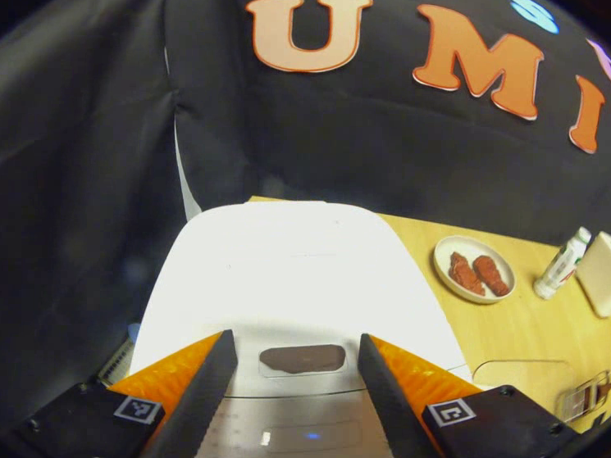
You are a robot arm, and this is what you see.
<question>Guess how far the surface at (430,139) is from the lens.
(A) 12.8 in (B) 23.0 in</question>
<answer>(B) 23.0 in</answer>
<question>depth of the surface at (482,334)
(A) 13.2 in (B) 7.8 in (C) 4.6 in</question>
<answer>(A) 13.2 in</answer>
<question>What depth does the camera see the surface at (406,143) at?
(A) 24.2 in (B) 8.8 in (C) 14.6 in (D) 40.0 in</question>
<answer>(A) 24.2 in</answer>
<question>What's the length of the vector from the surface at (473,138) to the surface at (238,62)?
(A) 26.9 in (B) 16.6 in</question>
<answer>(A) 26.9 in</answer>
<question>Is it the surface at (238,62) or the surface at (449,398) that's farther from the camera?
(A) the surface at (238,62) (B) the surface at (449,398)</question>
<answer>(A) the surface at (238,62)</answer>
<question>Work out how far the surface at (417,171) is from the camera's viewpoint.
(A) 25.7 in (B) 50.0 in</question>
<answer>(A) 25.7 in</answer>
<question>From the camera, how far is the surface at (473,138)?
(A) 11.3 in (B) 6.0 in (C) 39.9 in (D) 21.3 in</question>
<answer>(D) 21.3 in</answer>
